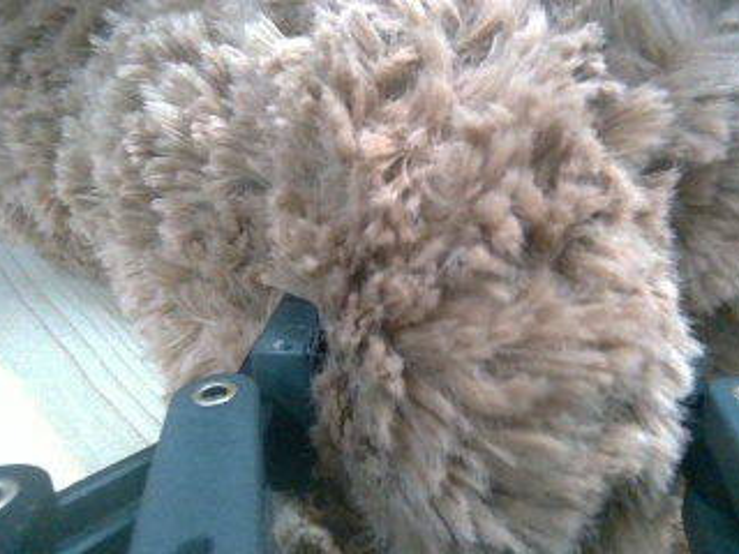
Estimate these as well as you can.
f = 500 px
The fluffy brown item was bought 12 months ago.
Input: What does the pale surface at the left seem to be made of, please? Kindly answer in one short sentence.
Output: It seems to be made of light wood or a wood-look material.
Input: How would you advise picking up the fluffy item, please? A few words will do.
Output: Grip it gently but firmly
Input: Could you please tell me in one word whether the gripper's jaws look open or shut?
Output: Open
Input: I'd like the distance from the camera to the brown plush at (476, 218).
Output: 6.7 centimetres
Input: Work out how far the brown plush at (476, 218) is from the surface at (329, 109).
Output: 2.7 centimetres
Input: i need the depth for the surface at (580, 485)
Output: 6.3 centimetres
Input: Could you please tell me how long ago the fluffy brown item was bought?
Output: 12 months ago
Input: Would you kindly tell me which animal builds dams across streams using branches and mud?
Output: The beaver
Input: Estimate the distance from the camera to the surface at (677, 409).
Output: 6.4 centimetres
